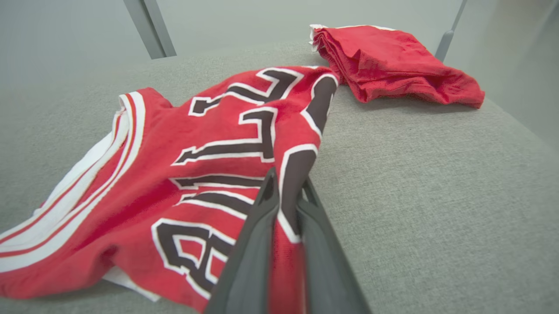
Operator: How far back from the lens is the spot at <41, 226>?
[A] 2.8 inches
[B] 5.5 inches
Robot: B
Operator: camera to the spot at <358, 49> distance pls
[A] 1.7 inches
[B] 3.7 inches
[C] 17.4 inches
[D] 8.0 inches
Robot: D
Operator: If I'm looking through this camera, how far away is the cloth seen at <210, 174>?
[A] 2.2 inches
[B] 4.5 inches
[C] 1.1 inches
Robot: B
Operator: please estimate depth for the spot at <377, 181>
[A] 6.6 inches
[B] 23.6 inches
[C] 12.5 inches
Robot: A
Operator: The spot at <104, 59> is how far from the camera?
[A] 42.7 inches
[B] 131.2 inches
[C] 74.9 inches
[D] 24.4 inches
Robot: D
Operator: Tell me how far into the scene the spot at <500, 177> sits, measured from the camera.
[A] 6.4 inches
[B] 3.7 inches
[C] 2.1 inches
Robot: A
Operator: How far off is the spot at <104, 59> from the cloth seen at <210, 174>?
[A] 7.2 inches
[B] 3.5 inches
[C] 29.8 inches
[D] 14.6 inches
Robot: C
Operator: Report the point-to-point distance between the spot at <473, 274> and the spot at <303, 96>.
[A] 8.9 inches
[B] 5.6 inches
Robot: B
